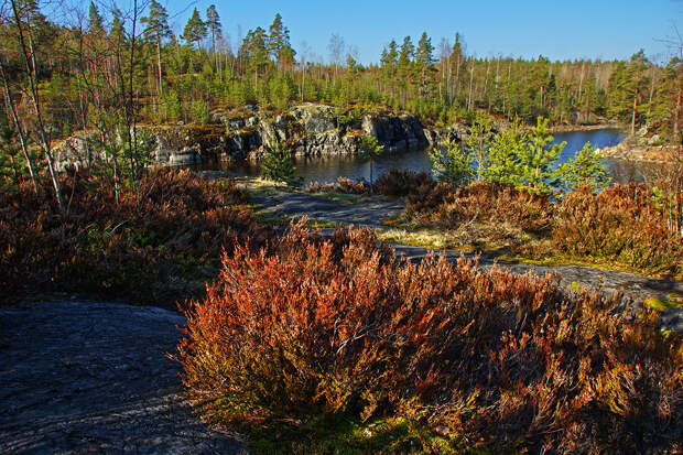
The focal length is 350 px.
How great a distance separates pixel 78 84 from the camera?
687 cm

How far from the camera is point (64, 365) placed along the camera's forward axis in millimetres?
2385

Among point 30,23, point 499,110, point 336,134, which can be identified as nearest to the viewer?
point 30,23

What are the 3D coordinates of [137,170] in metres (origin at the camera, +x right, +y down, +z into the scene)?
(-4.70, -1.32, 8.07)

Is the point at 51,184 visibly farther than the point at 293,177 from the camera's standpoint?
No

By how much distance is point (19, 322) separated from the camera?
9.66 feet

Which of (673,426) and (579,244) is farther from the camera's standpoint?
(579,244)

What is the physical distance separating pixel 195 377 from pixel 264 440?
58cm

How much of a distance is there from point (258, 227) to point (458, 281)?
422 cm

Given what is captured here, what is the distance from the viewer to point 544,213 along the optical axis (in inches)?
315

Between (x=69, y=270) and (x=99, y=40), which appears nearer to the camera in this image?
(x=69, y=270)

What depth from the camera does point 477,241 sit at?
745 centimetres

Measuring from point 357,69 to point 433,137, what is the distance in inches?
1044

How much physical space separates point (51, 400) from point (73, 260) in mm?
2617

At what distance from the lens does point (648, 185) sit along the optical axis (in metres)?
7.43

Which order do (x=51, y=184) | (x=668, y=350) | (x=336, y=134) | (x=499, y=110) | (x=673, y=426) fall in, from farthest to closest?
1. (x=499, y=110)
2. (x=336, y=134)
3. (x=51, y=184)
4. (x=668, y=350)
5. (x=673, y=426)

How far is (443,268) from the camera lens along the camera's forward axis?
3336mm

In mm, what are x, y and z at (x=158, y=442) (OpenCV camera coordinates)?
(-942, 1103, 1801)

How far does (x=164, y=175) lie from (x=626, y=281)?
9.99 meters

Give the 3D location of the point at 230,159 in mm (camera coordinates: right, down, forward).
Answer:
(-14504, -8948, 45938)

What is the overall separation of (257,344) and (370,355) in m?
0.69

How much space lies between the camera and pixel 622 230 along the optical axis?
614 centimetres

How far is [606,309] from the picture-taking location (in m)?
3.13
